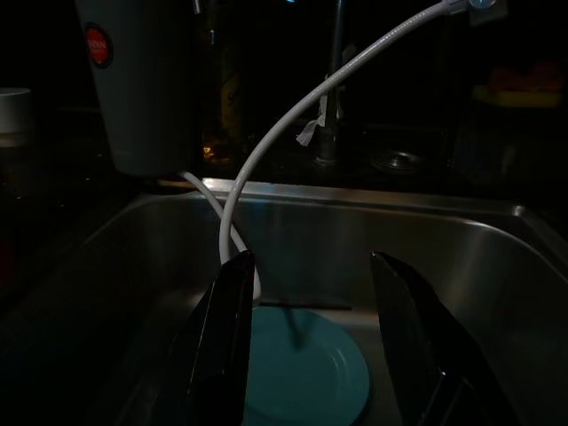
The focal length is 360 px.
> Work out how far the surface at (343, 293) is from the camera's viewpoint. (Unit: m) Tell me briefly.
The depth of the surface at (343, 293) is 0.508 m.
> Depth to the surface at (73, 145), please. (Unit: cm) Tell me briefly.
The range from the camera to the surface at (73, 145) is 56.2 cm.
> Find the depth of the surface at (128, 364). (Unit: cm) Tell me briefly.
The estimated depth of the surface at (128, 364) from the camera is 44.1 cm.
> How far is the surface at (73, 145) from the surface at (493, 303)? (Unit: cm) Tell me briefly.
From the surface at (73, 145) to the surface at (493, 303) it is 63.1 cm.
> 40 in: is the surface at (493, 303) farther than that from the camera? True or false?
False
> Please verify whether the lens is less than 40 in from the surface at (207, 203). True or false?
True
